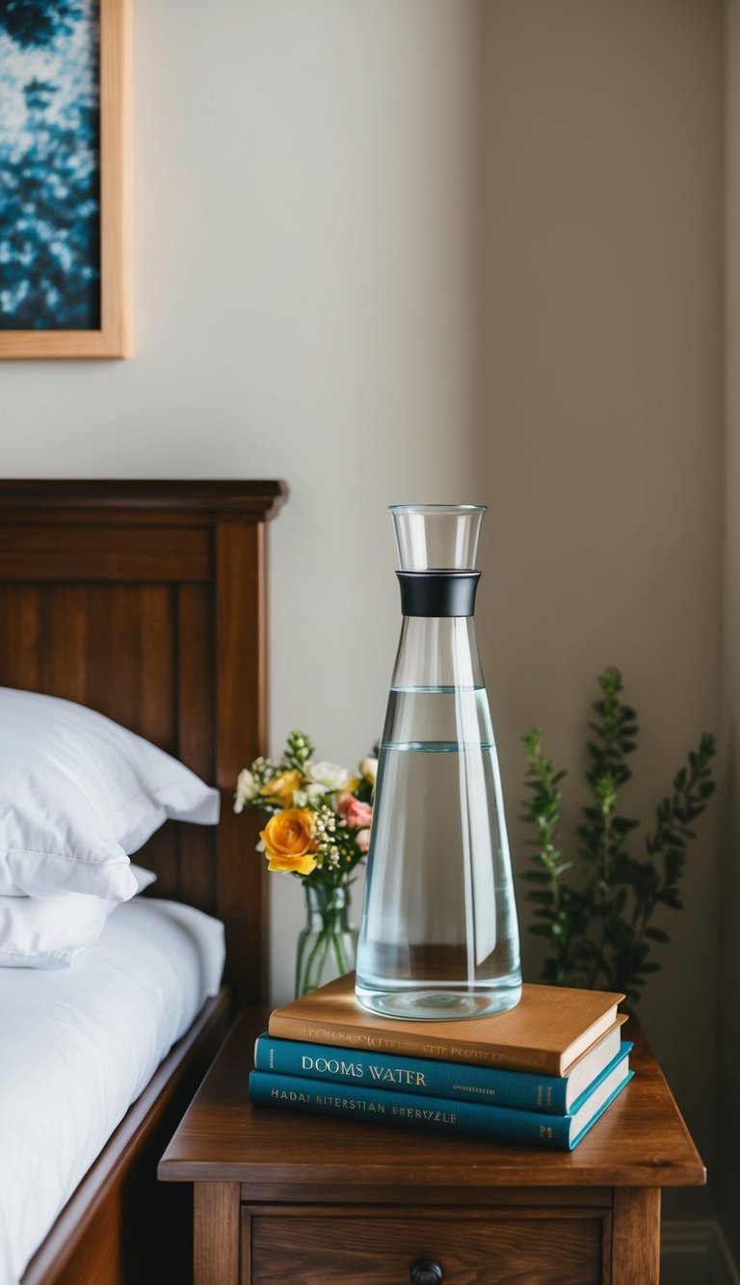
the flower bouquet further from lens than the stack of books
Write 1 for yes and 0 for no. 1
Of the two, the teal hardcover book near <442, 1110> and the spot at pixel <59, 90>, which one is farther back? Use a full sentence. Comparing how far the teal hardcover book near <442, 1110> and the spot at pixel <59, 90> are from the camera, the farther is the spot at pixel <59, 90>.
What depth does the camera see the glass water carafe near <437, 798> at? Use a full sentence. The distance from the camera to the glass water carafe near <437, 798> is 1.039 m.
Estimate the real-world distance between the teal hardcover book near <442, 1110> and the tan hardcover book near <466, 1040>. Use a full sentence. The real-world distance between the teal hardcover book near <442, 1110> and the tan hardcover book near <466, 1040> is approximately 0.043 m.
Seen from the camera, which is farther off, the tan hardcover book near <466, 1040> or the spot at pixel <131, 27>? Use a full sentence. Between the spot at pixel <131, 27> and the tan hardcover book near <466, 1040>, the one that lies farther from the camera is the spot at pixel <131, 27>.
does the camera sit more than 0.63 m from the spot at pixel <664, 512>
Write 1 for yes and 0 for no. 1
Q: distance between the stack of books near <450, 1065> and the flower bouquet near <314, 844>? Use a full sentence. The straight-line distance between the stack of books near <450, 1065> and the flower bouquet near <314, 844> is 0.223 m.
